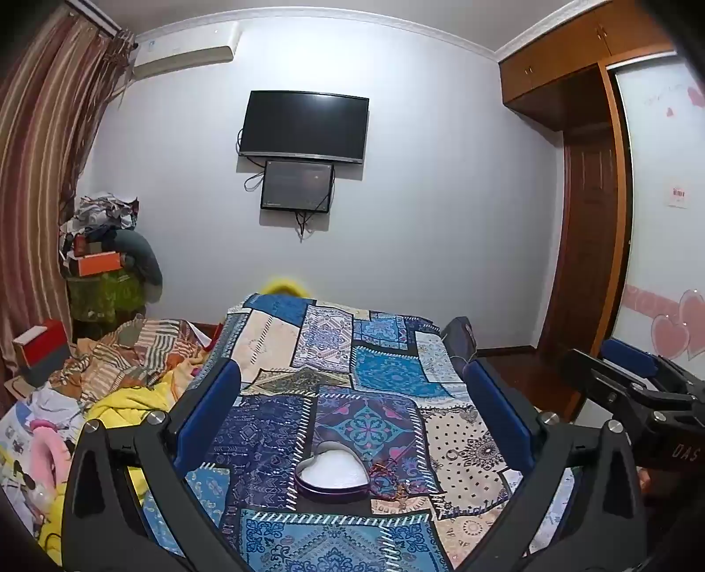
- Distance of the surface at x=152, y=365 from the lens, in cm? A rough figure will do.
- It's about 74 centimeters away.
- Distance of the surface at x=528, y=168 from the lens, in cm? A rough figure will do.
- It's about 167 centimeters away.
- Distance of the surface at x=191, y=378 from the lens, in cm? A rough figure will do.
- It's about 57 centimeters away.
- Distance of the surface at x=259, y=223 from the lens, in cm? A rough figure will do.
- It's about 152 centimeters away.
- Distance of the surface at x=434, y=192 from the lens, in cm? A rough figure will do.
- It's about 162 centimeters away.
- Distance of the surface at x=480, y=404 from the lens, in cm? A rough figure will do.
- It's about 9 centimeters away.
